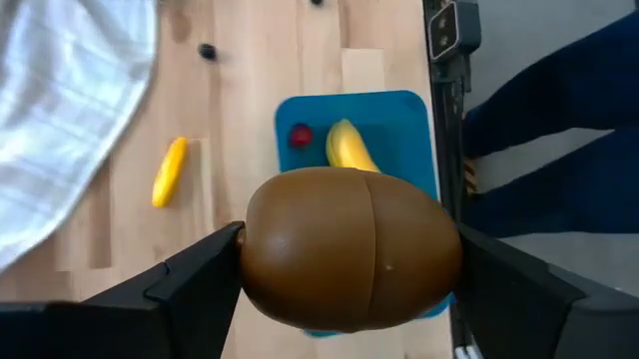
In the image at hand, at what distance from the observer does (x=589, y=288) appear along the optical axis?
64 mm

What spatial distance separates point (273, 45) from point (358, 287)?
29.7cm

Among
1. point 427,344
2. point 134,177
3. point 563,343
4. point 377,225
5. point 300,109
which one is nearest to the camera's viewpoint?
point 563,343

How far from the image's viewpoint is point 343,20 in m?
0.335

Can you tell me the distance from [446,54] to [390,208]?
0.927 feet

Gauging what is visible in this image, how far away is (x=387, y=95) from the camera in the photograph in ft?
0.882

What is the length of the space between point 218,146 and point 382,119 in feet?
0.517

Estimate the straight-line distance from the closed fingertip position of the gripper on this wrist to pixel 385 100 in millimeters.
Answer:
194

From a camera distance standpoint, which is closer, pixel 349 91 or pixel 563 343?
pixel 563 343

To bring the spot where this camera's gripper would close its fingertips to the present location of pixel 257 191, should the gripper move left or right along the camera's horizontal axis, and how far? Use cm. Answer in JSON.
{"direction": "left", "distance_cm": 2.9}

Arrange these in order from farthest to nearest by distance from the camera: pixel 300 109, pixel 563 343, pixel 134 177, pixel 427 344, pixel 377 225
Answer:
pixel 427 344
pixel 134 177
pixel 300 109
pixel 377 225
pixel 563 343

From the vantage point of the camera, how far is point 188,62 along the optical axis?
1.008 feet

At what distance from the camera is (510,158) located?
1.241 meters

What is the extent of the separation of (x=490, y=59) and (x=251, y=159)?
140.2 cm

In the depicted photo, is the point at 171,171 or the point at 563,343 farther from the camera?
the point at 171,171

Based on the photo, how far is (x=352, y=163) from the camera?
291mm

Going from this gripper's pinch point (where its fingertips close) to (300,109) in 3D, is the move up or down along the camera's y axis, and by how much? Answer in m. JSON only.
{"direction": "up", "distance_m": 0.080}

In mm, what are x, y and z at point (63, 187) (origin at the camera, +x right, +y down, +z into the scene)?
(-225, 5, 278)

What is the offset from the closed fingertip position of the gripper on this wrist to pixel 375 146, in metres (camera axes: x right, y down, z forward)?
(0.045, -0.056, 0.217)

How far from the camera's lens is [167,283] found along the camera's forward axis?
64 millimetres

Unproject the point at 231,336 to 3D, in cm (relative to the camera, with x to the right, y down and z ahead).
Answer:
(-8.3, 14.2, 29.6)

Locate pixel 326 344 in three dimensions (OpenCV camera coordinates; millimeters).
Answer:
(5, 156, 309)

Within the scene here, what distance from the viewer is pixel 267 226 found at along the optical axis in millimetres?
84

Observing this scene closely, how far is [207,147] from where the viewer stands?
0.305 meters

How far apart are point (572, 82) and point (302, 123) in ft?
2.018

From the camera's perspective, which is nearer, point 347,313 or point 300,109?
point 347,313

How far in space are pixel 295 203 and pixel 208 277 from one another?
2.7 centimetres
